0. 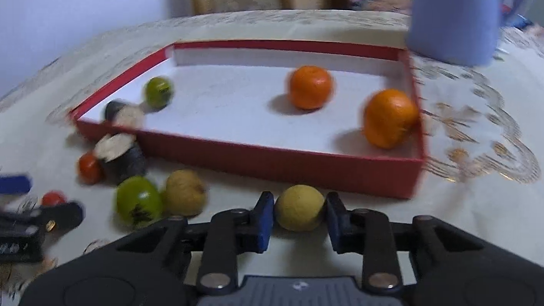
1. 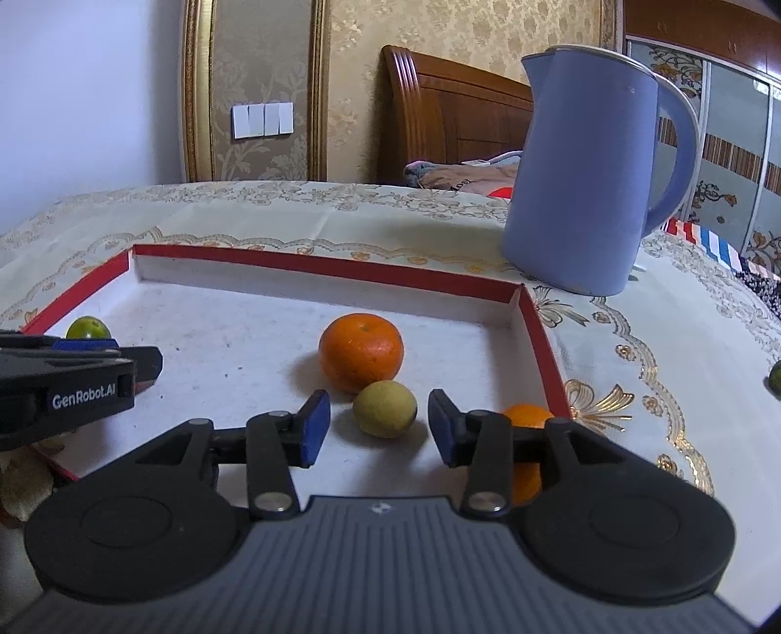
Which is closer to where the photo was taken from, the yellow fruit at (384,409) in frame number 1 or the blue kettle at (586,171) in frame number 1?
yellow fruit
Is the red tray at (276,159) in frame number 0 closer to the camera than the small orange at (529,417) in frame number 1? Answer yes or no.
no
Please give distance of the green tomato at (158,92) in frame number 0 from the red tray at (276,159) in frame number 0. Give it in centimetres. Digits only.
17.3
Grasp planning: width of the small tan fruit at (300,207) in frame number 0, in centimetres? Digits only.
2.3
